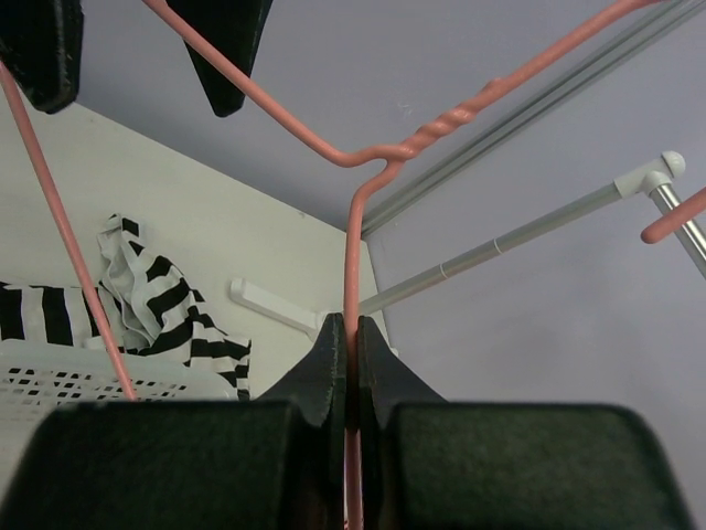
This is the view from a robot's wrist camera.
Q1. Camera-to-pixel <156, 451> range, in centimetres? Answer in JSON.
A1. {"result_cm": 3.2}

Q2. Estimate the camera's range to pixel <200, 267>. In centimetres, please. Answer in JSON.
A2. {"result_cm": 61.1}

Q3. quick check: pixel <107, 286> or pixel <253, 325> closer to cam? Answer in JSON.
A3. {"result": "pixel <107, 286>"}

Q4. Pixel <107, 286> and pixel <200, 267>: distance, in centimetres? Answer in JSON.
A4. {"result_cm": 16.0}

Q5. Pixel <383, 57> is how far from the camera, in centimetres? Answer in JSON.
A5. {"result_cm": 66.2}

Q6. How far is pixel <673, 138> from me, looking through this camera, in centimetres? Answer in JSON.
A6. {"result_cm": 62.0}

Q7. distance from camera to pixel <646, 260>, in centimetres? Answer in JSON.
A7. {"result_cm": 60.6}

